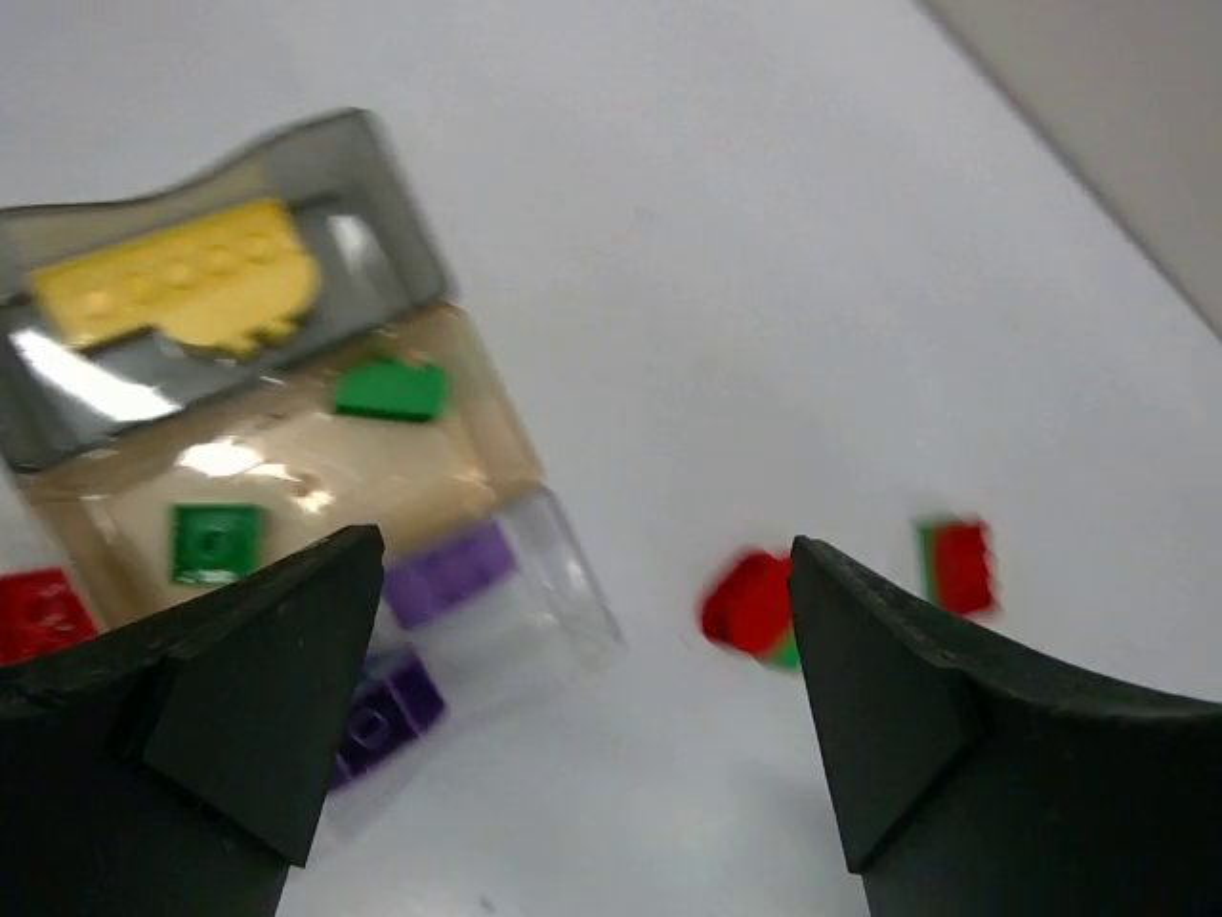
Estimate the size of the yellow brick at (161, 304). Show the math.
True span ~ 9.9 cm
Endpoints: (61, 337), (312, 257)
Apparent span = sqrt((312 - 61)**2 + (337 - 257)**2) = 263 px
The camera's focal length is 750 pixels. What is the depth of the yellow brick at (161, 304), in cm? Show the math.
Distance = focal length * true span / apparent span = 750 * 9.9 / 263 = 28.2 cm
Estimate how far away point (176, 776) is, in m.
0.081
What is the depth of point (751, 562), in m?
0.405
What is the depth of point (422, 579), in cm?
33.4
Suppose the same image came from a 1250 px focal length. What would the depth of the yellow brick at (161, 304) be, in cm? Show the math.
Distance = focal length * true span / apparent span = 1250 * 9.9 / 263 = 47.1 cm
